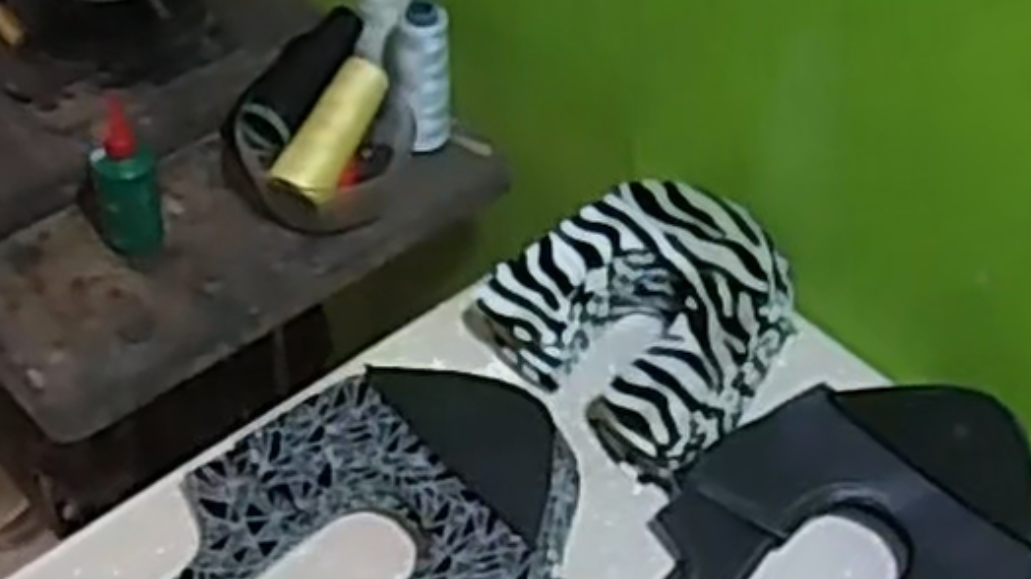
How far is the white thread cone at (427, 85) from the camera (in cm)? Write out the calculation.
Opposite edges: (420, 0), (426, 153)
Real span ≈ 11.0 cm
Apparent span = √((426 − 420)² + (153 − 0)²) = 153 px
Focal length ≈ 1400 px
Depth = focal length × real span / apparent span = 1400 × 11.0 / 153 = 100.7 cm
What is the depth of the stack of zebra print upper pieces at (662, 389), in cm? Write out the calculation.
Opposite edges: (545, 231), (738, 424)
Real span ≈ 17.1 cm
Apparent span = √((738 − 545)² + (424 − 231)²) = 273 px
Depth = focal length × real span / apparent span = 1400 × 17.1 / 273 = 87.7 cm
